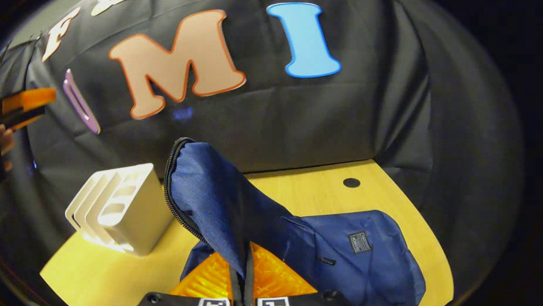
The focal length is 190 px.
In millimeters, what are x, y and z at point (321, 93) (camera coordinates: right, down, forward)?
(148, -194, 502)

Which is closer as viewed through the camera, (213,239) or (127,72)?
(213,239)

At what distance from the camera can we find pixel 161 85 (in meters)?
0.438

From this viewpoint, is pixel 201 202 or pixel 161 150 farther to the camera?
pixel 161 150

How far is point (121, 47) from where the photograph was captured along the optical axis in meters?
0.345

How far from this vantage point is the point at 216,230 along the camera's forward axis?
9.7 centimetres

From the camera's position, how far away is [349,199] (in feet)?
1.524

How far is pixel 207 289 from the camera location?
6.7cm

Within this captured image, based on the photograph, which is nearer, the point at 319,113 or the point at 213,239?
the point at 213,239

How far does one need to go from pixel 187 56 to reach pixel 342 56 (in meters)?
0.436

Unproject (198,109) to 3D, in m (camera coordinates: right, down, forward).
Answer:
(-0.203, -0.144, 0.496)

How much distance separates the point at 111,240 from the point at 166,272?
278 millimetres

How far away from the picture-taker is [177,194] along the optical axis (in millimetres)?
110

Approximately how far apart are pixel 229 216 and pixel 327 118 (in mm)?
498

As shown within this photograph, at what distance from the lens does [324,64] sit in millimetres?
466

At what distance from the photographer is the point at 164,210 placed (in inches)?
17.68

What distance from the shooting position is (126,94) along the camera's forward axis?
1.402ft

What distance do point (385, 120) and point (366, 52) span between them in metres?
0.263

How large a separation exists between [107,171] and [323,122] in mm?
773

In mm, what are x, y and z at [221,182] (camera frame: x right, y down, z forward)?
(-36, 24, 129)

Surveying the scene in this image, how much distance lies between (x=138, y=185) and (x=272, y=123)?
0.408 metres
